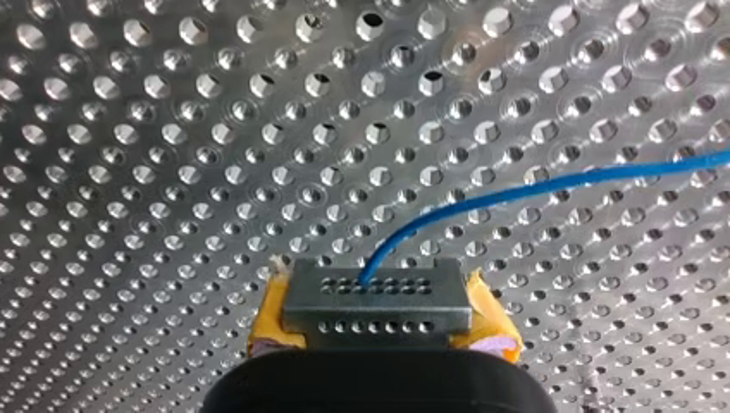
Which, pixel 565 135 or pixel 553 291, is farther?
pixel 553 291

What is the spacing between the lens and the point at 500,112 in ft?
0.598

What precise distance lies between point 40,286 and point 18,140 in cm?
10.0

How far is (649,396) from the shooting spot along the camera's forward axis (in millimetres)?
289

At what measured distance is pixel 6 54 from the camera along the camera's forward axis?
0.187 metres

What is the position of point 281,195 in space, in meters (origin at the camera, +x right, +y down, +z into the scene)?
(-0.036, -0.011, 0.219)

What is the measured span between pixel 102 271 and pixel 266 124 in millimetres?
134

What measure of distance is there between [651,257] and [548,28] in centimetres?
11.4

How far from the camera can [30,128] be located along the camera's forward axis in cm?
20.9

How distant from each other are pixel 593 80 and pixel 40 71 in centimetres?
19.5

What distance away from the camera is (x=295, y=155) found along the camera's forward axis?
0.204 meters

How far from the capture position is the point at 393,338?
11.2cm

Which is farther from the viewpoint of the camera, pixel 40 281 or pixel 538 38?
pixel 40 281

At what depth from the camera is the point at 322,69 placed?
17.9cm

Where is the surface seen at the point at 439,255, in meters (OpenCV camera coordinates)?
(0.032, 0.015, 0.232)

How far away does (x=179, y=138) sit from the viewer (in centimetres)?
20.4

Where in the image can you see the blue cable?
[517,195]

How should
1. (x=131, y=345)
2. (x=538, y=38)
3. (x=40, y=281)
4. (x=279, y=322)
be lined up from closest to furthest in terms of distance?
(x=279, y=322) → (x=538, y=38) → (x=40, y=281) → (x=131, y=345)
